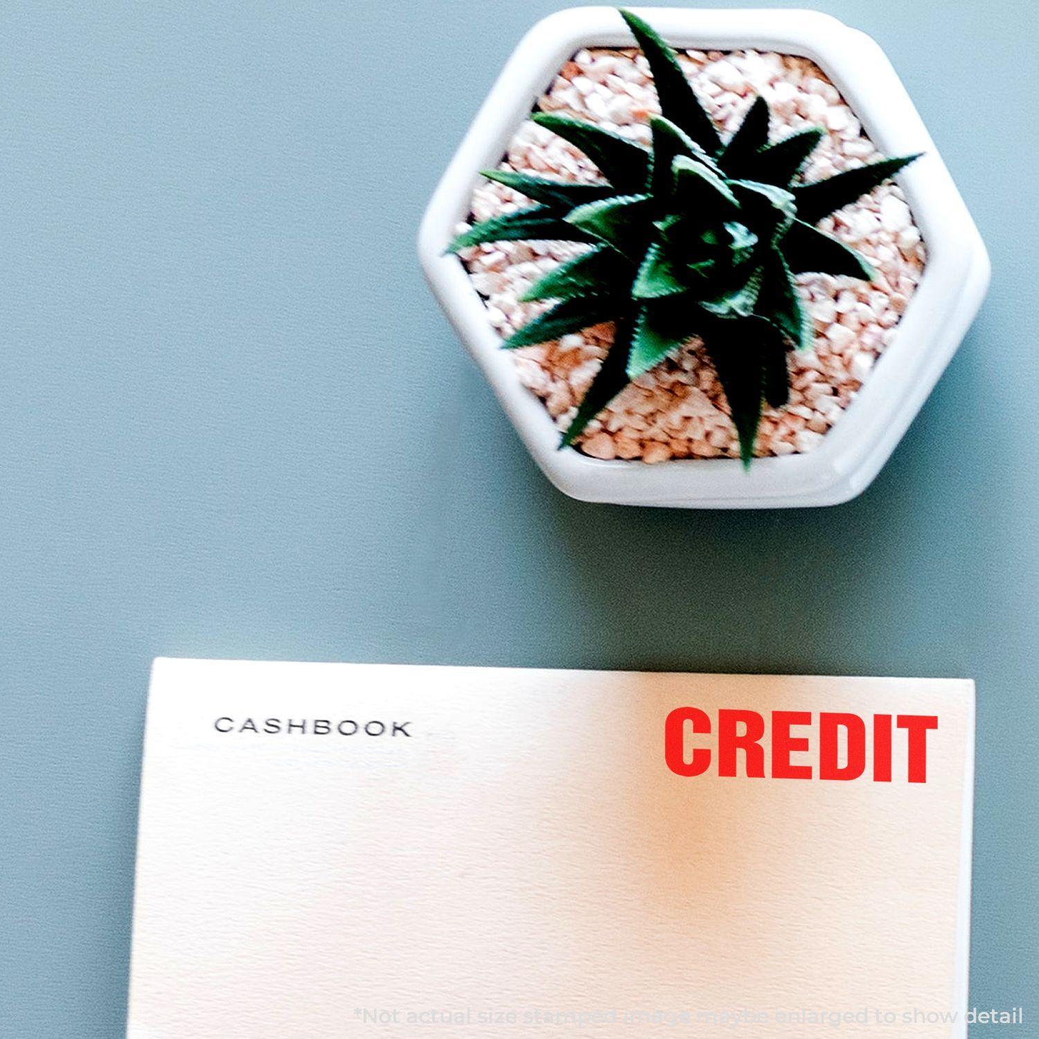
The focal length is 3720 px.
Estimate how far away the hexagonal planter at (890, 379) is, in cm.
61.3
